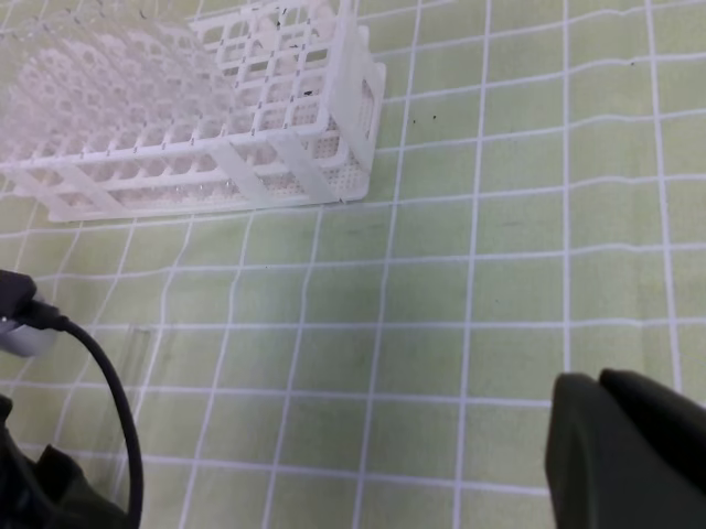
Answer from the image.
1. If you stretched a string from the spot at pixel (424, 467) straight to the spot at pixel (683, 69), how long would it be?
Somewhere around 25 centimeters.
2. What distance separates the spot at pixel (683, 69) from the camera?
I'd estimate 36 centimeters.
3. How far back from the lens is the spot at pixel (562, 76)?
It's roughly 39 centimeters from the lens.
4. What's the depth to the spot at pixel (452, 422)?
Around 32 centimeters.
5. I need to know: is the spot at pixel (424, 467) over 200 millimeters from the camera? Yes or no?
yes
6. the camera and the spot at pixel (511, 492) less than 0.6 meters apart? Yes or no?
yes
